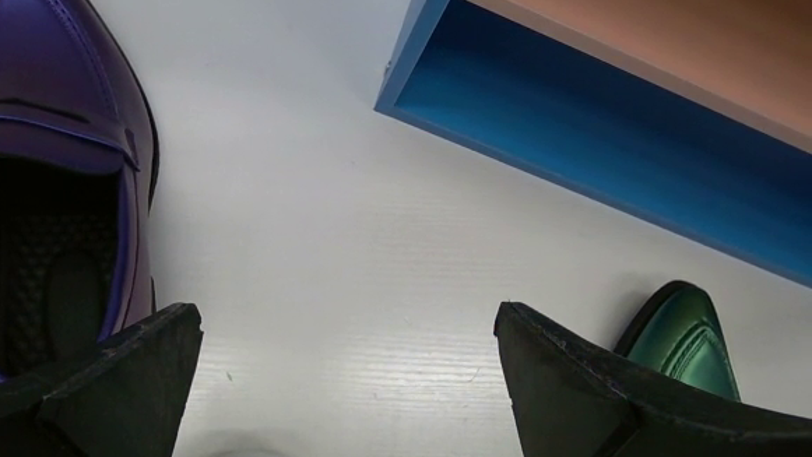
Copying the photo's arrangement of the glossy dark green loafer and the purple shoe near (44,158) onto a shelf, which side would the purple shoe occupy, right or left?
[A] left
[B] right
A
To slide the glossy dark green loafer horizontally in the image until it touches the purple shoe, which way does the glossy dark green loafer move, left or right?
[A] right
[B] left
B
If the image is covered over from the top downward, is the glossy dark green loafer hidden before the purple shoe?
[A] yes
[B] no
B
